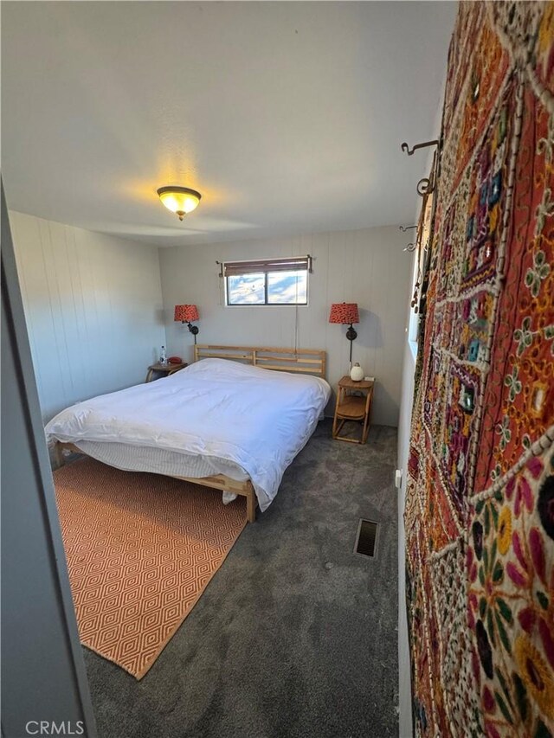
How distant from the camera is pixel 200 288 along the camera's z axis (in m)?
4.37

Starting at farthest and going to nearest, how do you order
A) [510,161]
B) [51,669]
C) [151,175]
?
[151,175] > [51,669] > [510,161]

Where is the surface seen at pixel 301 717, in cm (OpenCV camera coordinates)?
(9, 132, 110)

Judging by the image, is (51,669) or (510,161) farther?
(51,669)

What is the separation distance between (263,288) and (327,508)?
9.48ft

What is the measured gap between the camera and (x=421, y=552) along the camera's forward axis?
0.73 metres

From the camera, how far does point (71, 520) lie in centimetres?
209

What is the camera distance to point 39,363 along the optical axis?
3117mm

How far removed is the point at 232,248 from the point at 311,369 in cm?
200

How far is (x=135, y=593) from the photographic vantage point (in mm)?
1568

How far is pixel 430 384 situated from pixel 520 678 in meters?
0.67

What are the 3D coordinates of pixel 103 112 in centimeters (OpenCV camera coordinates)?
(-83, -122, 138)

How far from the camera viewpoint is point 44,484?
591 millimetres

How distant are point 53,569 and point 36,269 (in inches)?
138

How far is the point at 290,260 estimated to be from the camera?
3.78 meters

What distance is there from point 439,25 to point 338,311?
2.49 meters

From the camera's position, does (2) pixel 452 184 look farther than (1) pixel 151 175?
No

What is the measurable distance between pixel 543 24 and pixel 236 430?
2096 mm

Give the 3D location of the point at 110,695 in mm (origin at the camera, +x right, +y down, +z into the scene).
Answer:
(-666, 1304, 1163)

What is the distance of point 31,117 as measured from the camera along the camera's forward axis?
1418mm

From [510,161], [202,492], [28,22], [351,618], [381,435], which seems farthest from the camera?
[381,435]

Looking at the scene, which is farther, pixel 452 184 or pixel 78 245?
pixel 78 245

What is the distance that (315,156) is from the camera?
178 cm
